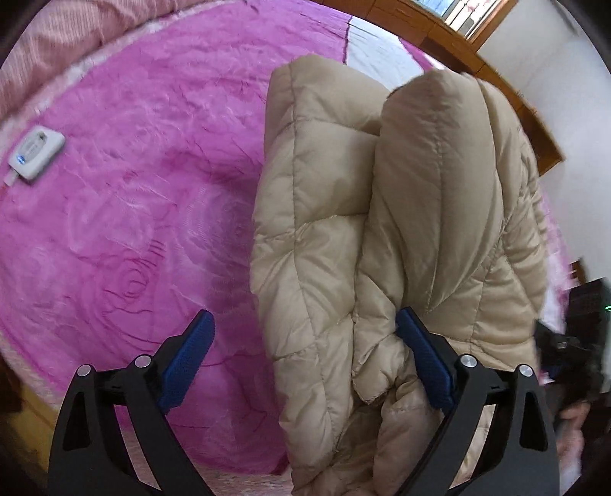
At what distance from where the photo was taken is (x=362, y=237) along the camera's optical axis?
11.6 centimetres

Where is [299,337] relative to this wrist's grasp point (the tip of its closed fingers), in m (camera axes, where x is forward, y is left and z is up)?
(-0.044, 0.001, 0.001)

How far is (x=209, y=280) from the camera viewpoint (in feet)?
0.433

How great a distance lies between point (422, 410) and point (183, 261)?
0.144 meters

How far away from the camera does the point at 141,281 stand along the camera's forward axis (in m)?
0.116

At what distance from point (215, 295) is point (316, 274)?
0.220 feet

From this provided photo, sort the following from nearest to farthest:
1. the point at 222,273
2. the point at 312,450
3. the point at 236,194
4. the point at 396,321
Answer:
the point at 312,450 → the point at 396,321 → the point at 222,273 → the point at 236,194

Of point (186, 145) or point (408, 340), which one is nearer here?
point (408, 340)

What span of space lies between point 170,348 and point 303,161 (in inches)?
3.78

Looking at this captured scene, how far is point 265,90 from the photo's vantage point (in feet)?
0.766

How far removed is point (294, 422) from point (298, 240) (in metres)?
0.079

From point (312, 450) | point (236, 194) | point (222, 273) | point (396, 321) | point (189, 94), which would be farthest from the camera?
point (189, 94)

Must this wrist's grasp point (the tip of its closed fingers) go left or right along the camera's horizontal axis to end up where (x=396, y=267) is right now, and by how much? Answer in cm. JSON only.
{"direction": "right", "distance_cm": 4.3}

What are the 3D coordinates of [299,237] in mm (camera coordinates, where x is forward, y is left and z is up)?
(101, 2, 6)

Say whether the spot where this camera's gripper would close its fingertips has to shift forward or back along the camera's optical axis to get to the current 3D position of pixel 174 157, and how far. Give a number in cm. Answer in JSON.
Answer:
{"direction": "forward", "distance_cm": 2.8}

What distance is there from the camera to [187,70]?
0.212 m

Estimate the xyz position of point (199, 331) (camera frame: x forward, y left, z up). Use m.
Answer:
(0.091, 0.045, -0.035)

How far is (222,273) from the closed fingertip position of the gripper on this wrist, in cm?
5.3

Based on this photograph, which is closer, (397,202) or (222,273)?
(397,202)

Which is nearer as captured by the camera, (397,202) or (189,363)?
(189,363)

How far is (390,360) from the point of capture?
0.087m

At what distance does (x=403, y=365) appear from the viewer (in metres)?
0.087

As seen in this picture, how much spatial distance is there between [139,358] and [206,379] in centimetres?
5.3

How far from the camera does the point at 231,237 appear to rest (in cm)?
14.8

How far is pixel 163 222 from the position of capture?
0.446 ft

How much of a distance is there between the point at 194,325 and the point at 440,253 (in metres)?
0.112

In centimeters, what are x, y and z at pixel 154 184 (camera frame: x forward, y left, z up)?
(14.4, 11.0, 4.9)
